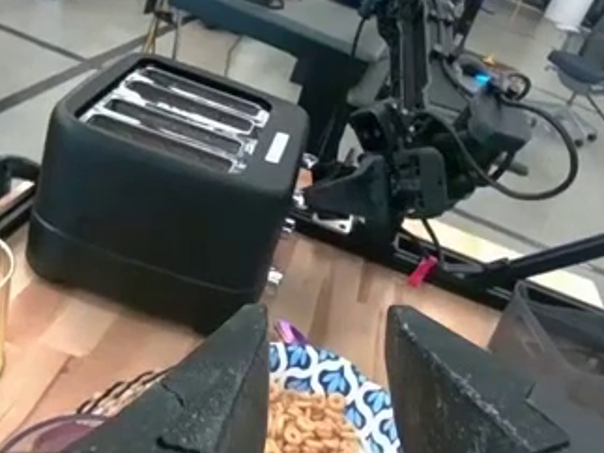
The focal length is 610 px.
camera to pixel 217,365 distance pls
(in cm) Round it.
8
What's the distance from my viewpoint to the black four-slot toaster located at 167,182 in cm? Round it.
49
